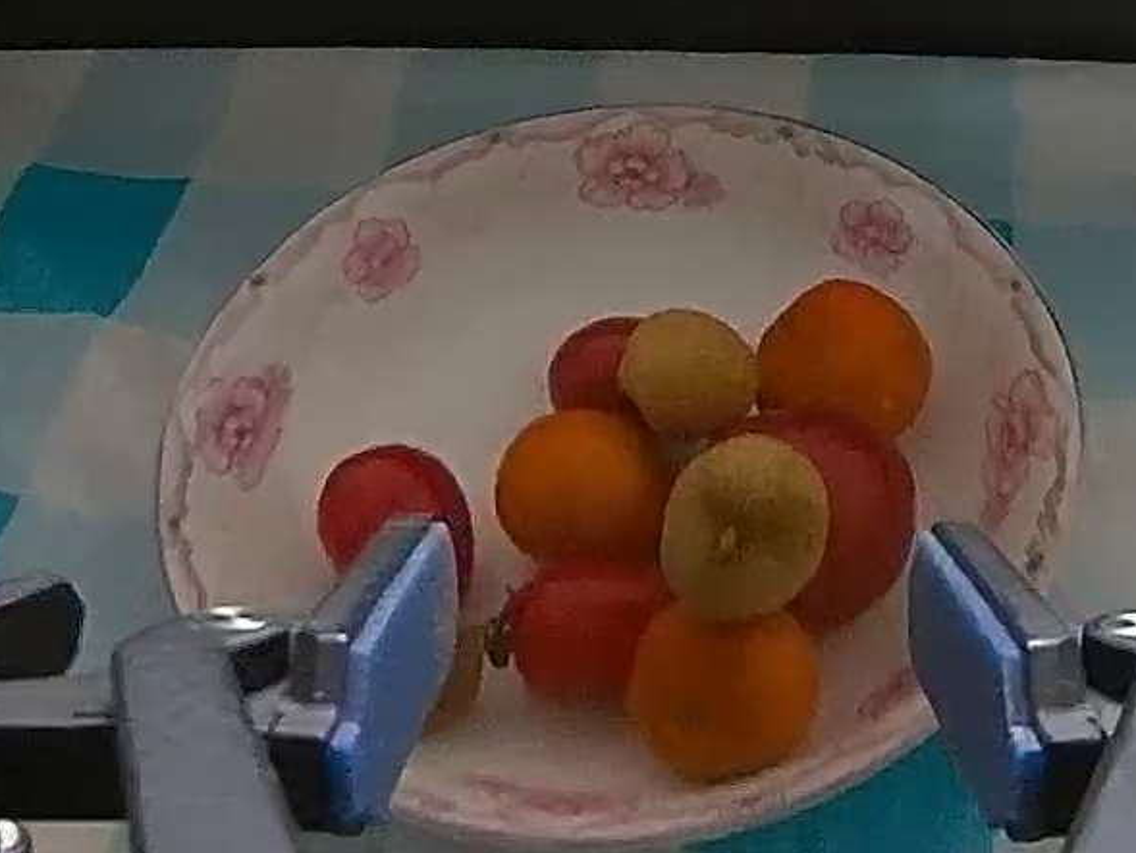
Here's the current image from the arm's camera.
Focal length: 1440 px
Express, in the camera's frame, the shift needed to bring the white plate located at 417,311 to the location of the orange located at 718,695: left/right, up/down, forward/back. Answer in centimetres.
right 6.6; down 5.6; back 10.1
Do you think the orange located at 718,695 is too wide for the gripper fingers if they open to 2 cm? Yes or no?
yes
